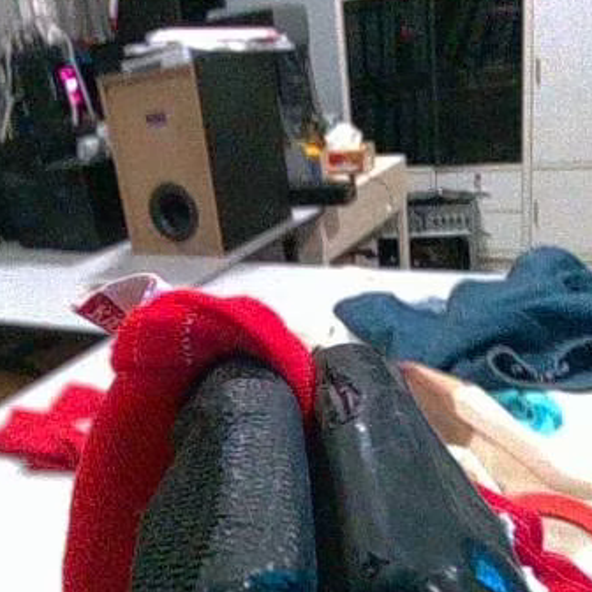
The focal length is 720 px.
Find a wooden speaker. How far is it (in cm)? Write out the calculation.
Location: (198, 125)
Edge pixels: (185, 66), (221, 253)
Size in pixels = √((221 - 185)² + (253 - 66)²) = 190 px
Real size ≈ 32.1 cm
Distance from the camera = focal length × real size / size in pixels = 720 × 32.1 / 190 = 121.6 cm
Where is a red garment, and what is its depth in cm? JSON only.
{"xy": [48, 439], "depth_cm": 71.9}
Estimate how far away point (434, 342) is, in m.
0.618
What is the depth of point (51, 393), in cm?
84.4
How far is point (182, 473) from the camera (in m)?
0.068
